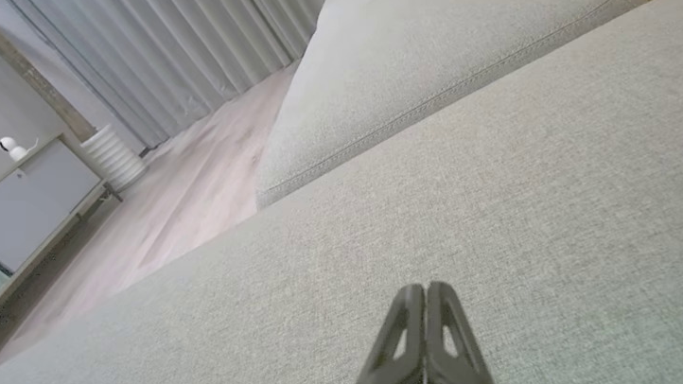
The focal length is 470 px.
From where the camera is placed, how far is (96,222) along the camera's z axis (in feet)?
9.754

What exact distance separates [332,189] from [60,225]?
2638 millimetres

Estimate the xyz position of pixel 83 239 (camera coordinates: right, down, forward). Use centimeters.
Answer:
(-142.0, 28.0, 283.1)

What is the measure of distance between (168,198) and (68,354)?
215.7 centimetres

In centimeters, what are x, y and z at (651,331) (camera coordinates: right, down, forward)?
(9.9, 4.4, 13.2)

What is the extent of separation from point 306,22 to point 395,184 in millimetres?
3499

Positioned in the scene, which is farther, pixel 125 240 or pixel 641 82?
pixel 125 240

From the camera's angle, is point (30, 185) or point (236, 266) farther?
point (30, 185)

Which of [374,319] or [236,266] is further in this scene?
[236,266]

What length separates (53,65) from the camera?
3585 mm

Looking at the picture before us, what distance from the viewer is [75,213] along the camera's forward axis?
2.723 meters

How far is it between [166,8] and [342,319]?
3.832m

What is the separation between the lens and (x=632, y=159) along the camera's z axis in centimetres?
19.8

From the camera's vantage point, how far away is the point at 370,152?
0.411 meters

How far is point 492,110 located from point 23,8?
4148 millimetres

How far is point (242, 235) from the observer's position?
40.1 centimetres

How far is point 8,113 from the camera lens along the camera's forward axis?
3.026 m

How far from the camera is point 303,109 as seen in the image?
716 millimetres

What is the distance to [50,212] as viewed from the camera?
259.3cm

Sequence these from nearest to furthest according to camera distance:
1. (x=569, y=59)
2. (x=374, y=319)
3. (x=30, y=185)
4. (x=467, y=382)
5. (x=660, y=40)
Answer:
(x=467, y=382) → (x=374, y=319) → (x=660, y=40) → (x=569, y=59) → (x=30, y=185)

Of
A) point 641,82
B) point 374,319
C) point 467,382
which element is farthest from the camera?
point 641,82

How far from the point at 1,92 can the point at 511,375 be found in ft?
11.758

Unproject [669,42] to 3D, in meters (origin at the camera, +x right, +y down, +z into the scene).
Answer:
(0.199, -0.093, 0.269)
